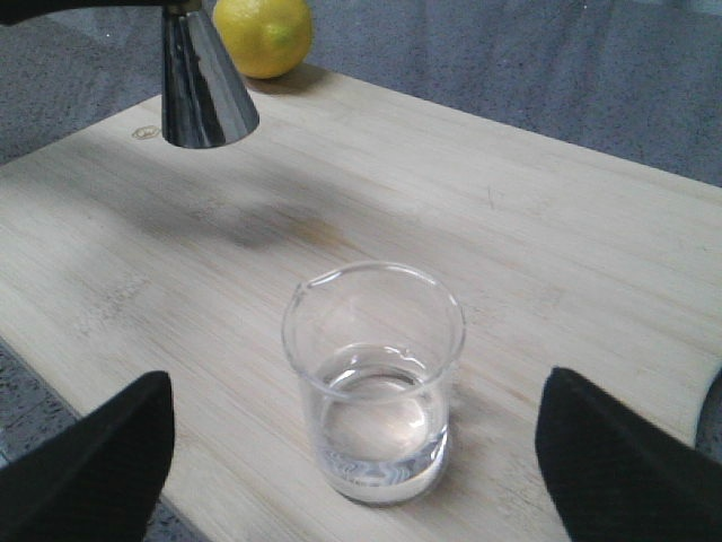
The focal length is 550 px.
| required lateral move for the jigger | Left |
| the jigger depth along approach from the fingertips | 5.1 in |
